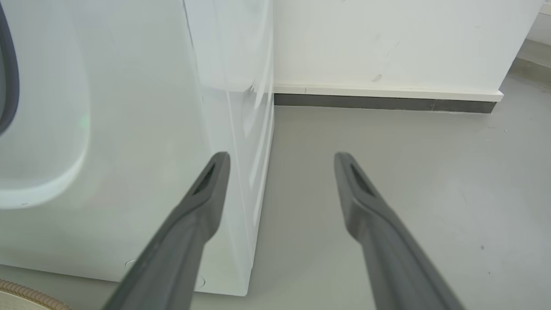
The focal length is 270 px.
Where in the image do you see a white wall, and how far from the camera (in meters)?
(392, 18), 0.667 meters

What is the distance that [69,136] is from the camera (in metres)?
0.24

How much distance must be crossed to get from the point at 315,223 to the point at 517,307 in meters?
0.36

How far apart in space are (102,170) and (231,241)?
0.15 meters

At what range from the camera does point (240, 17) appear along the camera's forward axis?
0.28 m

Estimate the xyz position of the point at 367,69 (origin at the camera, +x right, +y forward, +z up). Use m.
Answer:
(0.268, 0.761, 0.250)

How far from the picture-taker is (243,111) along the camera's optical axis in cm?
32.1

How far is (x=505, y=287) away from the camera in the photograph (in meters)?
0.45

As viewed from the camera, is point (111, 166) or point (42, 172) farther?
point (42, 172)

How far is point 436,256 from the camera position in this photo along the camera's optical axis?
0.49 m

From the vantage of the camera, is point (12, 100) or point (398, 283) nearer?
point (398, 283)

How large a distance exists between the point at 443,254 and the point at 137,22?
1.928 feet

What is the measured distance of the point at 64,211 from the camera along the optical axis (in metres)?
0.29

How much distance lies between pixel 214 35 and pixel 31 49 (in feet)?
0.43

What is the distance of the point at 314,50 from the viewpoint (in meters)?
0.75

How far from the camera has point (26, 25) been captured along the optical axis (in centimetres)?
17.0

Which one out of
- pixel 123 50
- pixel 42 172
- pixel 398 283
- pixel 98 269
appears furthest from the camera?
pixel 98 269

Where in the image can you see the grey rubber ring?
(4,62)

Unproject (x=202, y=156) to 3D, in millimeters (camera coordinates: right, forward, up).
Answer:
(-58, 213, 0)
